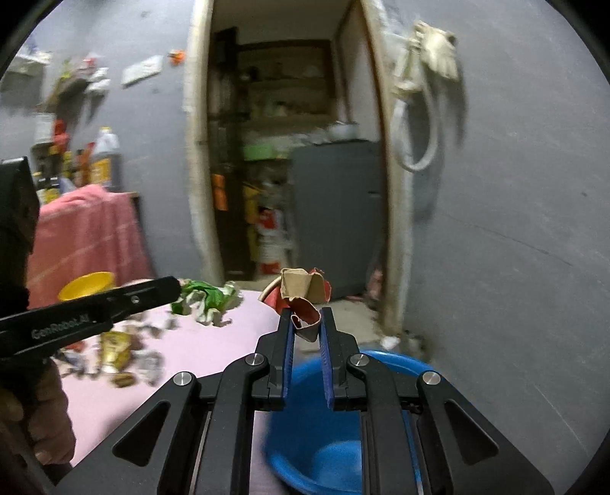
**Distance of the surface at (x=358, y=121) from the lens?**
About 1.462 metres.

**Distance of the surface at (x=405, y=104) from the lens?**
About 0.558 metres.

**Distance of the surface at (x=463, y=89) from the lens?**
About 0.433 metres.

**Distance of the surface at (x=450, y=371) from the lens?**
About 0.652 metres.

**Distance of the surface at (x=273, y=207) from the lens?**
About 1.696 metres.

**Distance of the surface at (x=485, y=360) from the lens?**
About 0.482 metres.

